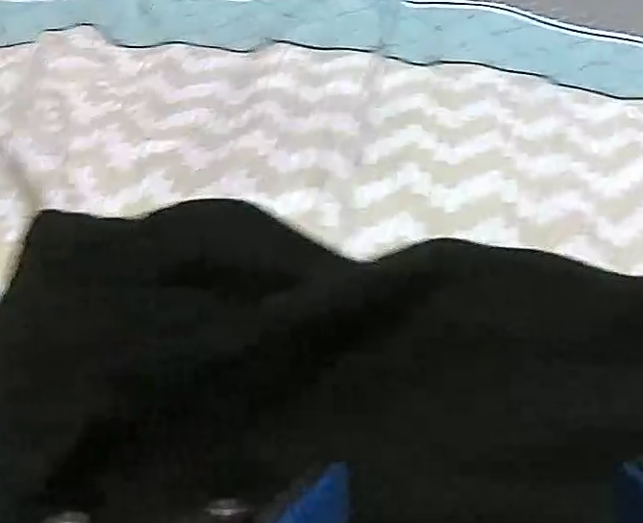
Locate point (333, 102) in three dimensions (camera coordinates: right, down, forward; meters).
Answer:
(0.005, -0.082, 0.369)

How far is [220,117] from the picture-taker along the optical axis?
0.359 meters

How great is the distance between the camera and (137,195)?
0.310 m

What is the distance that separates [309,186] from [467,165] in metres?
0.076

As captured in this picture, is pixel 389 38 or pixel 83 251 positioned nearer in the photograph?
pixel 83 251

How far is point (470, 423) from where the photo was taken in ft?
0.686

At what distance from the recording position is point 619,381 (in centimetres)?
21.7

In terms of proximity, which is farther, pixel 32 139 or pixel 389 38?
pixel 389 38

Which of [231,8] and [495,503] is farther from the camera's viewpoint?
[231,8]

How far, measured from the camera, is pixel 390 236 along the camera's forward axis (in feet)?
0.972

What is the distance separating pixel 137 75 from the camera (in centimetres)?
40.2

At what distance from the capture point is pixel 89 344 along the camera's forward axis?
0.681 feet

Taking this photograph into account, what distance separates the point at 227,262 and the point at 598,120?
9.22 inches

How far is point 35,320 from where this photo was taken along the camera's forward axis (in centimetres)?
21.4

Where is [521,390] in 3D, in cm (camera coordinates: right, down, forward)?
(6.2, 4.1, 21.7)

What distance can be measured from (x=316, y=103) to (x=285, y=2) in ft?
0.430

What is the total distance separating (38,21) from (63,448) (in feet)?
1.250

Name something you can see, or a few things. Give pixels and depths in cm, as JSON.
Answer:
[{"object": "bed", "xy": [379, 146], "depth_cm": 34.3}, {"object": "black pants", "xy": [570, 413], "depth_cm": 20.9}]
